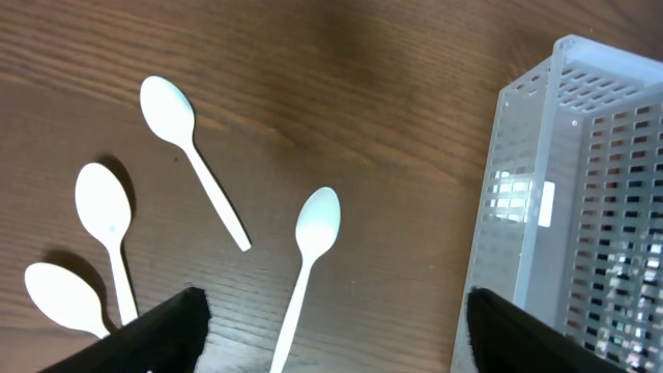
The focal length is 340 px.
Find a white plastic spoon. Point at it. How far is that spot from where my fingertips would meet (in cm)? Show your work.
Where the fingertips would meet: at (330, 306), depth ~ 9.5 cm
White plastic spoon: at (167, 108), depth ~ 28.5 cm
Ahead = object depth - fingertip depth = 28.5 - 9.5 = 19.0 cm
Right of the fingertips ~ -14.1 cm
Down from the fingertips ~ -10.1 cm
Straight-line distance = sqrt(ahead**2 + right**2 + down**2) = sqrt(19.0**2 + (-14.1)**2 + (-10.1)**2) = 25.7 cm
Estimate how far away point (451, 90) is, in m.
0.331
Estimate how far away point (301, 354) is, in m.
0.295
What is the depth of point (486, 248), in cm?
30.1
